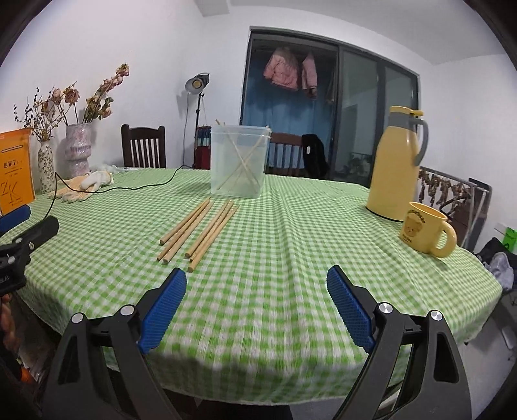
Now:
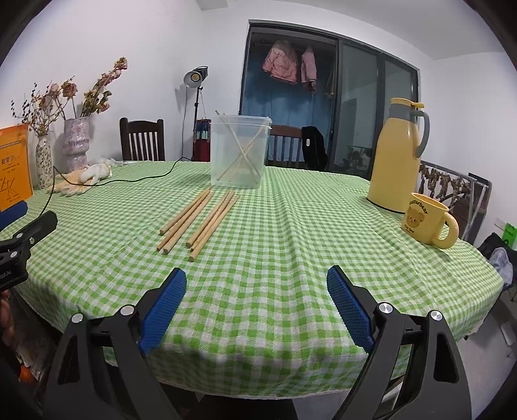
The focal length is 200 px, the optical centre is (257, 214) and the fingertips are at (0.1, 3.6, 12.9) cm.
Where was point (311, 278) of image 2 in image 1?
[306, 289]
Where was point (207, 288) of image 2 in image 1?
[205, 299]
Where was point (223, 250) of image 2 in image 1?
[221, 261]
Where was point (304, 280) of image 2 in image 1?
[299, 291]
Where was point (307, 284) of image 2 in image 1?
[302, 296]
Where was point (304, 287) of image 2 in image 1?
[298, 298]
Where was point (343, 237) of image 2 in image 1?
[340, 248]
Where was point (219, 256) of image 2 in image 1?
[217, 267]
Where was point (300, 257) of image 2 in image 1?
[297, 268]
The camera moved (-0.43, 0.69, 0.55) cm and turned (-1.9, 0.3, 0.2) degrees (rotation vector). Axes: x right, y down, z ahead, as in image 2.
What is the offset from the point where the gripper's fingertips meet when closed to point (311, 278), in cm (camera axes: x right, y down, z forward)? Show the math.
In image 1: (306, 289)
Lens distortion: small
Corrected for the turn = (306, 289) rotated by (1.9, -0.3, -0.2) degrees = (305, 281)
Shift in x = 305 - 311 = -6 px, too small to triangulate
Estimated depth ≈ 18.3 cm
Right of the camera ≈ 5.3 cm
Down from the camera ≈ 6.3 cm
From the fingertips = (right, down, depth) - fingertips = (5.3, 6.3, 18.3) - (0.1, 3.6, 12.9) = (5.2, 2.7, 5.4) cm
Between the fingers? no
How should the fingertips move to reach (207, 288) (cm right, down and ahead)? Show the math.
In image 1: (205, 299)
Lens distortion: small
Corrected for the turn = (205, 299) rotated by (1.9, -0.3, -0.2) degrees = (205, 292)
Shift in y = 292 - 288 = 4 px, too small to triangulate
Estimated depth ≈ 16.3 cm
Right of the camera ≈ -4.3 cm
Down from the camera ≈ 6.6 cm
From the fingertips = (right, down, depth) - fingertips = (-4.3, 6.6, 16.3) - (0.1, 3.6, 12.9) = (-4.4, 3.0, 3.4) cm
Between the fingers? no
